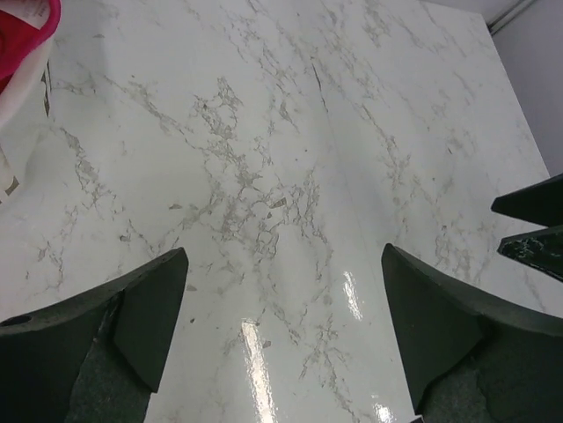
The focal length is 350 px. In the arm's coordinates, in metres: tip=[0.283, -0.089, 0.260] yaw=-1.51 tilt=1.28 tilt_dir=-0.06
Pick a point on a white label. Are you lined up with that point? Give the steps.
White label: at (33, 15)
Spot straight below the gripper: (196, 311)
Error right in the image ≈ -0.142 m
Error up in the image ≈ 0.158 m
Image right, in the arm's axes = (cos(yaw), sin(yaw)) = (cos(-1.51), sin(-1.51)) = (0.061, -0.998)
Image up, in the arm's axes = (-sin(yaw), cos(yaw)) = (0.998, 0.061)
Move = error right · image right + error up · image up = -0.142 · (0.061, -0.998) + 0.158 · (0.998, 0.061) = (0.149, 0.151) m
Goal = tip + move = (0.283, -0.089) + (0.149, 0.151) = (0.432, 0.062) m
Length of the move = √(0.149² + 0.151²) = 0.212 m
Lined up (within 0.02 m)? 0.212 ≥ 0.02, so no
